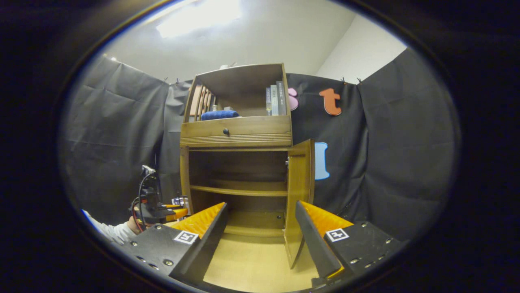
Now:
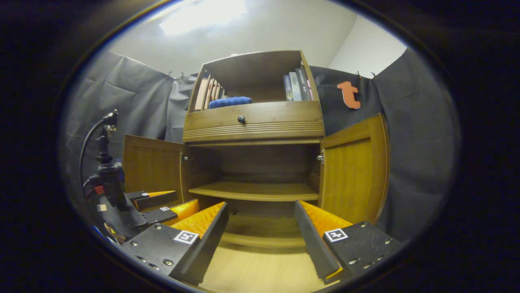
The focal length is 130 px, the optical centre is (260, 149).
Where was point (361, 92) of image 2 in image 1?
[343, 98]
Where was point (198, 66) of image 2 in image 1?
[194, 70]
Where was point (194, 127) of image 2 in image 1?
[189, 135]
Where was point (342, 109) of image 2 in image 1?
[323, 115]
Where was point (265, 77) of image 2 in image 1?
[252, 87]
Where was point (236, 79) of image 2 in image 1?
[225, 88]
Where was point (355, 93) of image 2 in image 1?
[336, 100]
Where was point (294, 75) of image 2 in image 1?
[274, 87]
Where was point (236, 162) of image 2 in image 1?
[225, 163]
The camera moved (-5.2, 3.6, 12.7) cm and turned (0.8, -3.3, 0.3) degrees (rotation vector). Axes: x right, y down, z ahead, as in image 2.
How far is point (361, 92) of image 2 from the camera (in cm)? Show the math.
In image 1: (343, 98)
Lens distortion: too large to triangulate
Estimated depth ≈ 76.3 cm
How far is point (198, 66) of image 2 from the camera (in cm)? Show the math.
In image 1: (194, 70)
Lens distortion: too large to triangulate
Estimated depth ≈ 96.0 cm
